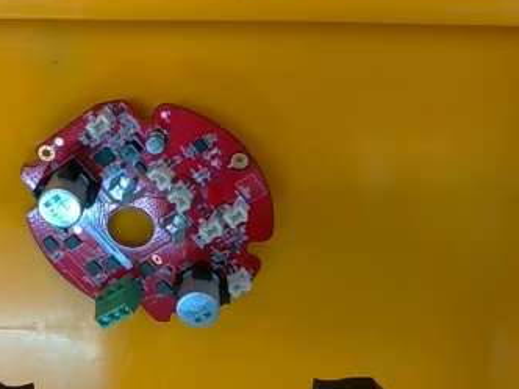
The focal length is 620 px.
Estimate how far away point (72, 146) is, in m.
0.219
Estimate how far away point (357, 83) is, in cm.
22.4
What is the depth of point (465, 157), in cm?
23.5
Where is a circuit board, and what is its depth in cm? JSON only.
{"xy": [146, 210], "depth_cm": 22.6}
